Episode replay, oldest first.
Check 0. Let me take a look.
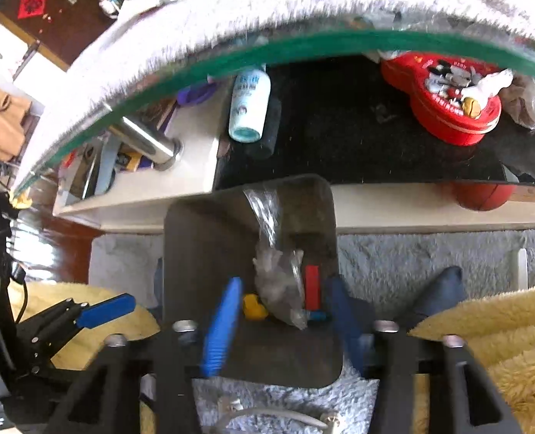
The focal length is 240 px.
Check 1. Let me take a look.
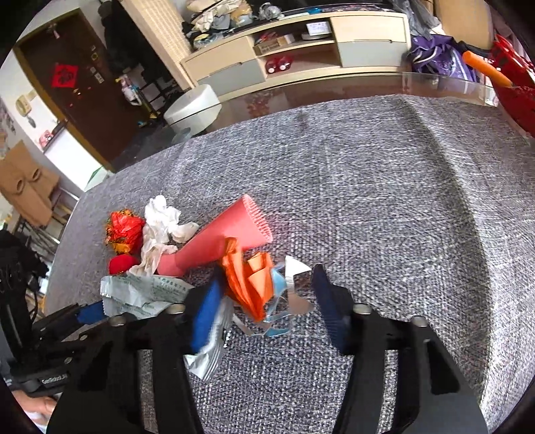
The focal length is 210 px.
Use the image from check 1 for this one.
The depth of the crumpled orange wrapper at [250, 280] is 10.4 cm.
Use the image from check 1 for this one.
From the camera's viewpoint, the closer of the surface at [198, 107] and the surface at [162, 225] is the surface at [162, 225].
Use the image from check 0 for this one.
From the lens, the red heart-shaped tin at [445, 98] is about 15.6 cm away.
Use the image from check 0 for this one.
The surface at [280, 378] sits 17.5 cm from the camera.
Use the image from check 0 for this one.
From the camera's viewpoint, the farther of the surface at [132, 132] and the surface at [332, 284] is the surface at [132, 132].
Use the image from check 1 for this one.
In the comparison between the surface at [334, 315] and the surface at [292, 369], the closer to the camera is the surface at [334, 315].
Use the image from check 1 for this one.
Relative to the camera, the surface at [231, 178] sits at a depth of 20.4 cm.
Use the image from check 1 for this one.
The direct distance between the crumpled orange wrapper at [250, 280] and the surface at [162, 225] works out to 8.6 cm.
